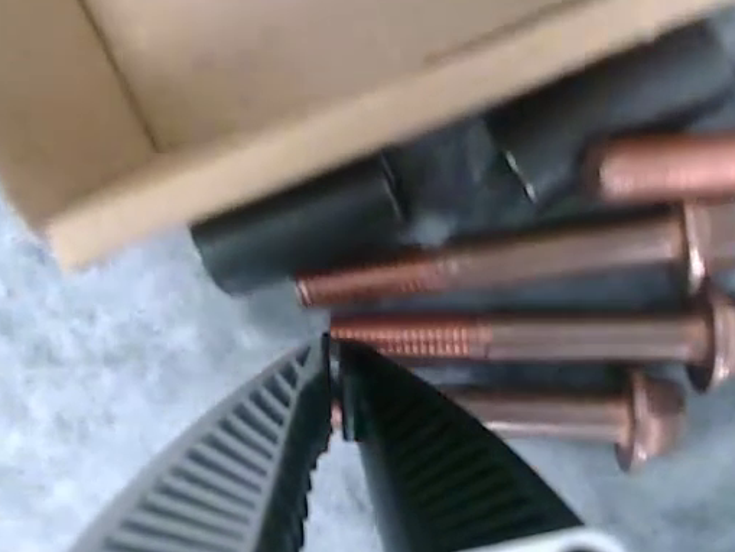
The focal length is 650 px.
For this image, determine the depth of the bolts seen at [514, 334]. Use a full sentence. The bolts seen at [514, 334] lie at roughly 0.118 meters from the camera.
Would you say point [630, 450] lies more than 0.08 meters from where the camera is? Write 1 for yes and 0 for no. 1
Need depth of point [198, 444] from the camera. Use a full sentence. Along the camera's viewing axis, point [198, 444] is 0.102 meters out.
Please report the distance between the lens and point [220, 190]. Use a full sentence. The distance between the lens and point [220, 190] is 0.084 meters.
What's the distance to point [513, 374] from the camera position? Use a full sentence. The camera sees point [513, 374] at a depth of 0.129 meters.
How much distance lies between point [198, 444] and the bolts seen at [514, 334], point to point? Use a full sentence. As the crow flies, point [198, 444] to the bolts seen at [514, 334] is 0.058 meters.
